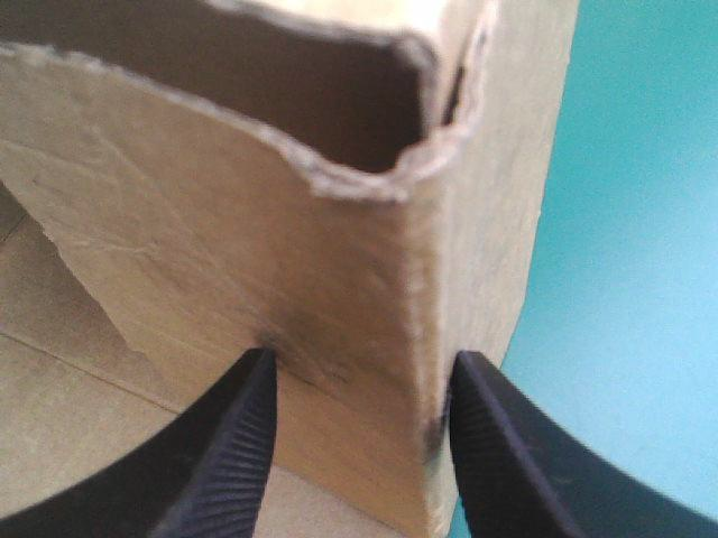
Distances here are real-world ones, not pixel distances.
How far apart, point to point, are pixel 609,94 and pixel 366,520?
233 mm

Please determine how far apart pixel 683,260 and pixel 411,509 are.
158 mm

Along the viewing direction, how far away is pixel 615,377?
216 mm

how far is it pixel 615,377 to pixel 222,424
179 mm

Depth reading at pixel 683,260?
235 mm

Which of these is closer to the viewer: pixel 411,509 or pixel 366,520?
pixel 411,509

